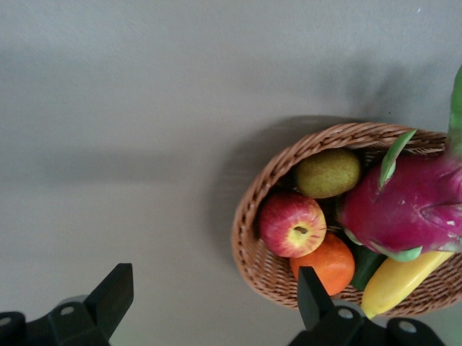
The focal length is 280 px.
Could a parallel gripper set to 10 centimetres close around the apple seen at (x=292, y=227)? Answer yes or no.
yes
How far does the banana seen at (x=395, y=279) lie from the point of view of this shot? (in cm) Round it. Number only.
29
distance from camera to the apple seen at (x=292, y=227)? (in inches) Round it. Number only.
11
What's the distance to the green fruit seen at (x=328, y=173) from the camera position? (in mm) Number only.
265
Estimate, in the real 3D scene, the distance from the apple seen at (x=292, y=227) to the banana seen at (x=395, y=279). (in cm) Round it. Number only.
13
